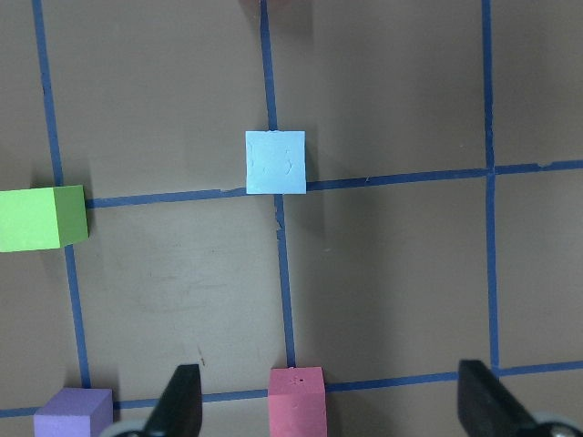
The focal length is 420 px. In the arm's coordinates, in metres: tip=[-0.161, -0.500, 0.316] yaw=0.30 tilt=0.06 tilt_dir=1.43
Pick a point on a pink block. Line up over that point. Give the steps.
Pink block: pixel (296, 395)
Going straight down, the gripper lands at: (300, 254)
Offset right in the image ≈ -0.009 m
Offset up in the image ≈ -0.140 m
Image right, in the arm's axes = (cos(yaw), sin(yaw)) = (cos(0.30), sin(0.30)) = (0.955, 0.296)
Image up, in the arm's axes = (-sin(yaw), cos(yaw)) = (-0.296, 0.955)
Move = offset right · image right + offset up · image up = -0.009 · (0.955, 0.296) + (-0.140) · (-0.296, 0.955) = (0.033, -0.136) m
Goal = tip + move = (-0.161, -0.500) + (0.033, -0.136) = (-0.128, -0.636) m
Distance to move = √(0.033² + (-0.136)²) = 0.140 m
Already lined up (within 0.02 m)? 0.140 ≥ 0.02, so no
